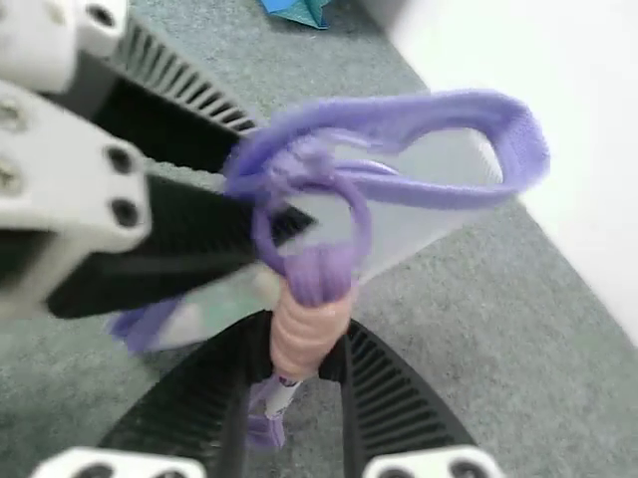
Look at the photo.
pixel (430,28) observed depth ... 50.6 centimeters
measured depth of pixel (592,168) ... 41.3 centimeters
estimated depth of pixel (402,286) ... 36.6 centimeters
